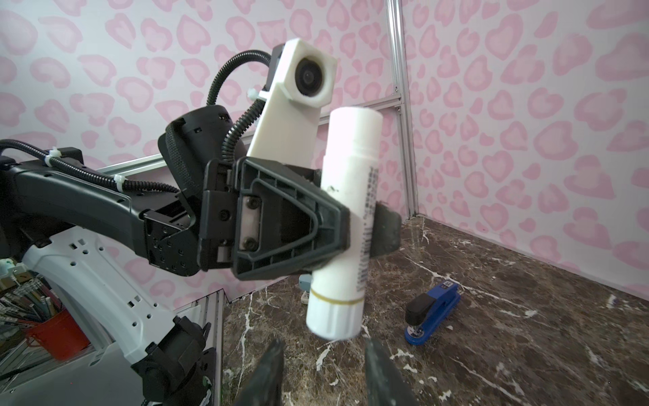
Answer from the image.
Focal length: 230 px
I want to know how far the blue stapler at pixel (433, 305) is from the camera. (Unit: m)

0.422

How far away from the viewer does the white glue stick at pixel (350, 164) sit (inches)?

3.6

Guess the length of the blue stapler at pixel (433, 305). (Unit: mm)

143

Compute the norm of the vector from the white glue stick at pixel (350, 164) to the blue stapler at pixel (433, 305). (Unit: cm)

42.8

